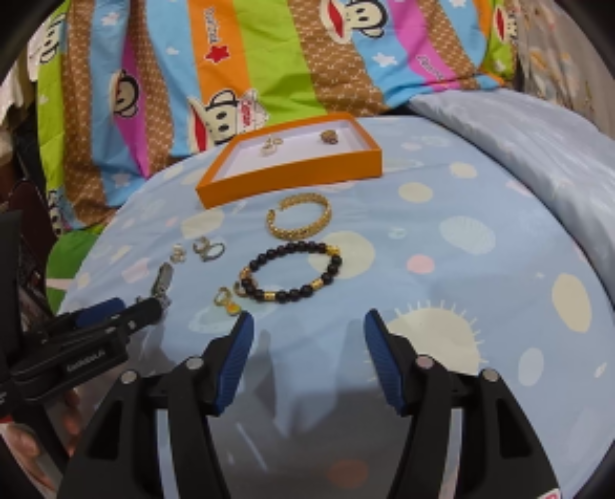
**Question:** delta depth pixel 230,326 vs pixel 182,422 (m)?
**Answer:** About 0.102 m further away.

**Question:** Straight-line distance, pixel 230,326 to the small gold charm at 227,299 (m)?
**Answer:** About 0.021 m.

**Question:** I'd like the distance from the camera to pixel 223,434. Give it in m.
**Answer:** It's roughly 0.100 m from the lens.

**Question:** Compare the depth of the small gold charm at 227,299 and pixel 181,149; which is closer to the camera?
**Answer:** The small gold charm at 227,299, it seems.

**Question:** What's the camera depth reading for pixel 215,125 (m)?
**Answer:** Looks like 0.474 m.

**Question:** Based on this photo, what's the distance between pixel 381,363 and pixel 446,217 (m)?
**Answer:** Close to 0.148 m.

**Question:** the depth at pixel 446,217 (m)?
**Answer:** I'd say 0.176 m.

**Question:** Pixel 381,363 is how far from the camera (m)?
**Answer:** Depth: 0.086 m.

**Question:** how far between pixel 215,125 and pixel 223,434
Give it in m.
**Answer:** Somewhere around 0.587 m.

